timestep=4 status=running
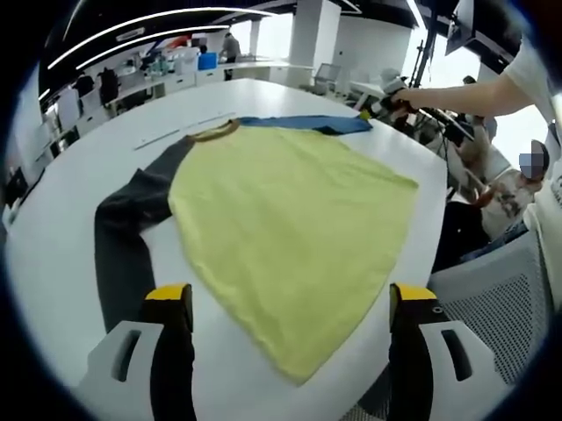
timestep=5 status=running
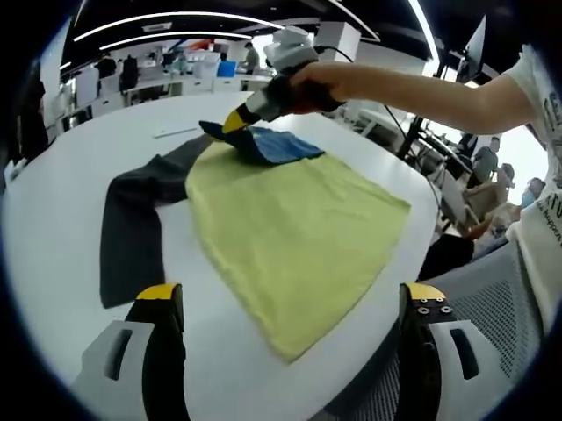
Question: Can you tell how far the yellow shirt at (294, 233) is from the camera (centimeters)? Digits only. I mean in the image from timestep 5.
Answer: 23

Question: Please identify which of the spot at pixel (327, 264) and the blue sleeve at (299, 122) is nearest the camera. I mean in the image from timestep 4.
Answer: spot at pixel (327, 264)

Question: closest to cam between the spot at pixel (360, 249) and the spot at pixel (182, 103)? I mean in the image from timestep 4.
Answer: spot at pixel (360, 249)

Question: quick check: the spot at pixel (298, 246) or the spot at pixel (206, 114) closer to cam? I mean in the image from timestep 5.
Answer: spot at pixel (298, 246)

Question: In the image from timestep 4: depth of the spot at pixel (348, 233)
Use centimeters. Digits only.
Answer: 22

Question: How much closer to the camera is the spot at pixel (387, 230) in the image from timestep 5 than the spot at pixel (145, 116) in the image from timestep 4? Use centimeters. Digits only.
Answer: 20

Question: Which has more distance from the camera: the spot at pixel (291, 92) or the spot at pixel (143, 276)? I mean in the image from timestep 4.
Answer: spot at pixel (291, 92)

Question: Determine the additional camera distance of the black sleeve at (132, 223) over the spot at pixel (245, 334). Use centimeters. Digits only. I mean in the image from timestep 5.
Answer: 4

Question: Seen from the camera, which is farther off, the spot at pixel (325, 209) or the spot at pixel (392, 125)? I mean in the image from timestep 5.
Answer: spot at pixel (392, 125)

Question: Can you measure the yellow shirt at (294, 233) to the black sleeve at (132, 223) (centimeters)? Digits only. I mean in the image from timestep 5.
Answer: 22

